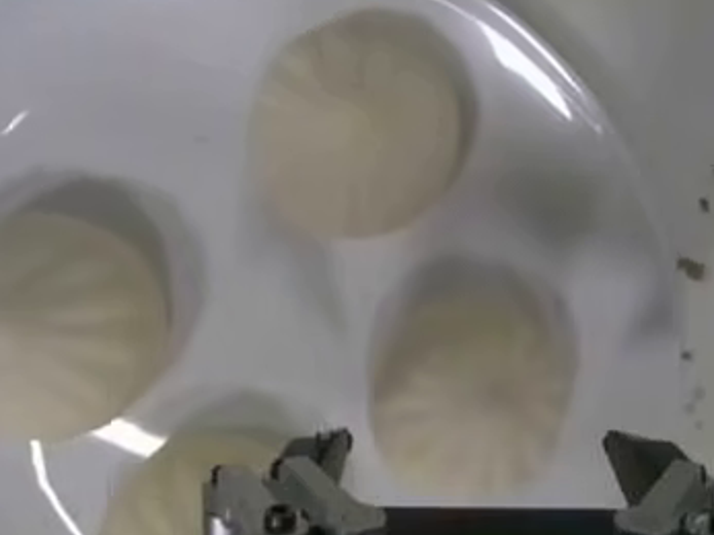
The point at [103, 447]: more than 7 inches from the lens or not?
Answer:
yes
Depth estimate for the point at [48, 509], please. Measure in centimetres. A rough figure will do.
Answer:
27 centimetres
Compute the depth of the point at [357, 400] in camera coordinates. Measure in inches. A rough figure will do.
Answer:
11 inches
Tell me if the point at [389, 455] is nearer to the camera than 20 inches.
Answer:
yes
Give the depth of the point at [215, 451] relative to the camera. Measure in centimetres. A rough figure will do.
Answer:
27 centimetres
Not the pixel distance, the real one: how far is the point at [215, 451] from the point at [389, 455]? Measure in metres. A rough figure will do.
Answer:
0.07 metres
